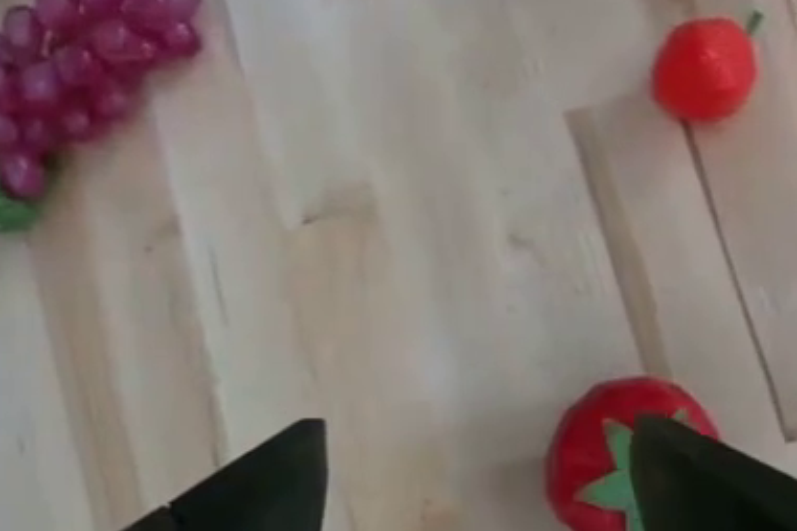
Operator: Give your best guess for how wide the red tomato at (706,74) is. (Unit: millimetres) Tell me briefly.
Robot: Roughly 37mm.
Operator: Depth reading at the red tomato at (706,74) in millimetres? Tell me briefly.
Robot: 247mm from the camera.
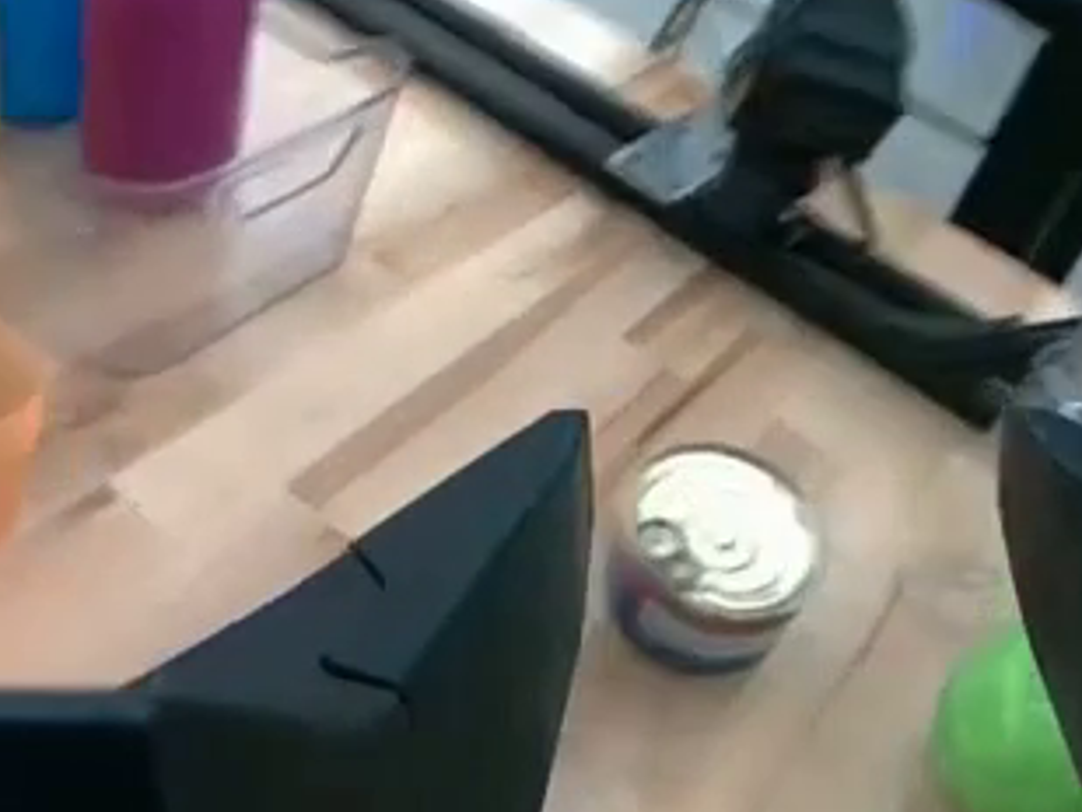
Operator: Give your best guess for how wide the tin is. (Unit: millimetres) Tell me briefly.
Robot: Roughly 79mm.
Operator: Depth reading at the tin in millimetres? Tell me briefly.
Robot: 444mm from the camera.
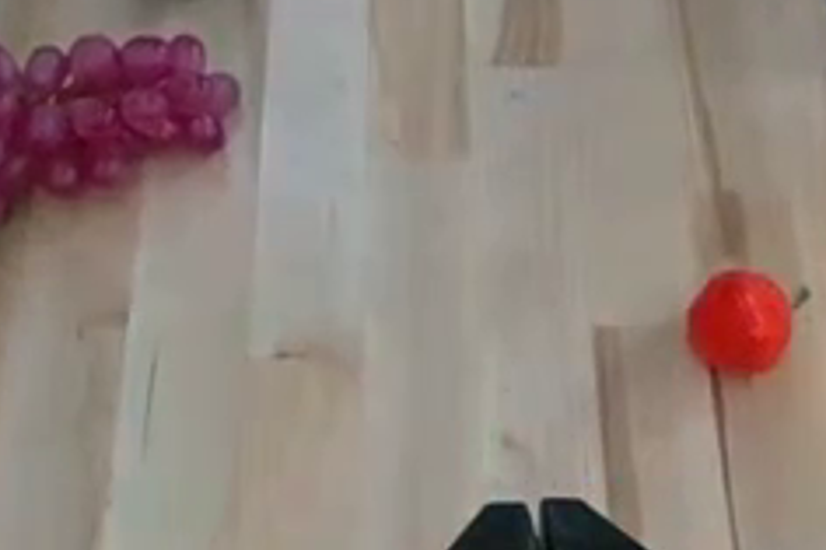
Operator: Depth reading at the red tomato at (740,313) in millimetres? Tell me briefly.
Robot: 407mm from the camera.
